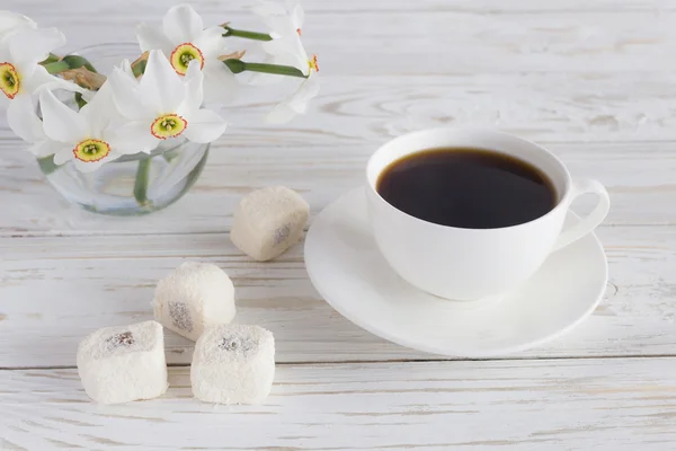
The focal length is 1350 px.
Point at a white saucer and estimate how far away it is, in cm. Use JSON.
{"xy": [438, 317], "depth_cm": 63.5}
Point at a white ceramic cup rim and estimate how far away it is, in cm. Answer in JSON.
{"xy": [486, 132], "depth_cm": 68.0}
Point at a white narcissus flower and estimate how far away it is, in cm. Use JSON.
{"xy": [163, 104], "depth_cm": 64.1}
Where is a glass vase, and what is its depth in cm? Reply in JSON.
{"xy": [129, 170], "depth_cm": 73.5}
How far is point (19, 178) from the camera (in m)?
0.781
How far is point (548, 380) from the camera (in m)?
0.629
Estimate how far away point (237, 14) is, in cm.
98.4
